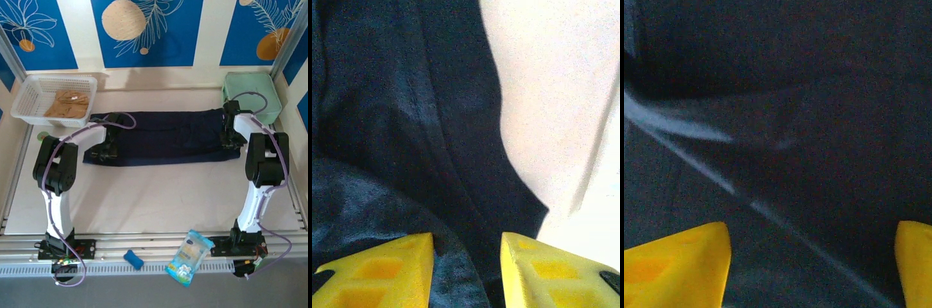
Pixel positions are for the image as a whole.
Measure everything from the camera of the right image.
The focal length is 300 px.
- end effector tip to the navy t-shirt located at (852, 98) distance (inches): 2
